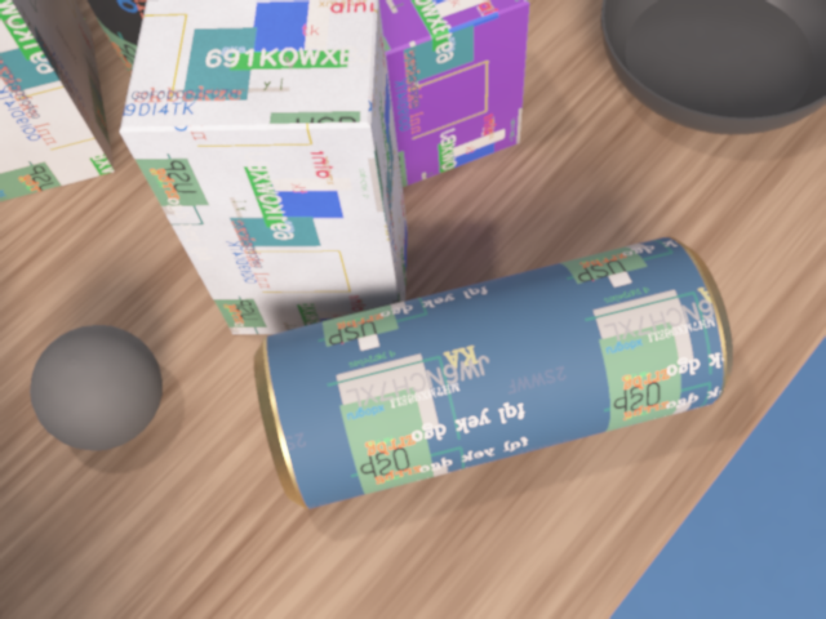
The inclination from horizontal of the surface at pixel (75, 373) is 9°.
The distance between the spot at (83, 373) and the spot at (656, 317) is 7 inches.
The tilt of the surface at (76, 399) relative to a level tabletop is 33°.
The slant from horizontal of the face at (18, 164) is 90°.
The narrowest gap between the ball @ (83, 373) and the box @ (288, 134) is 1 inch.
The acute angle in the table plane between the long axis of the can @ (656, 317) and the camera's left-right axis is 14°.
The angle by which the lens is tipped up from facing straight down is 27°.
